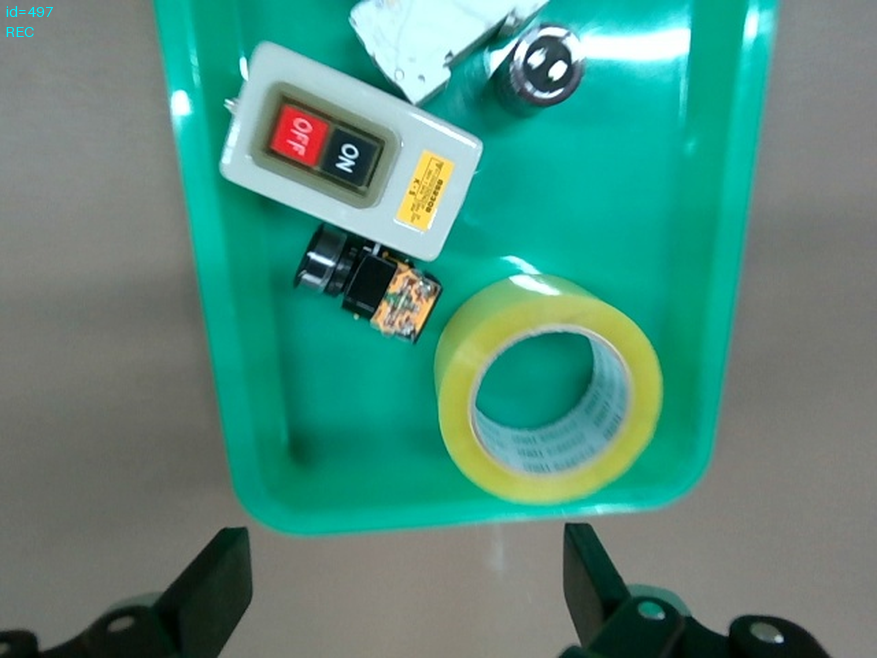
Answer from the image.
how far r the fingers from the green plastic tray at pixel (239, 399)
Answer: Around 5.4 inches.
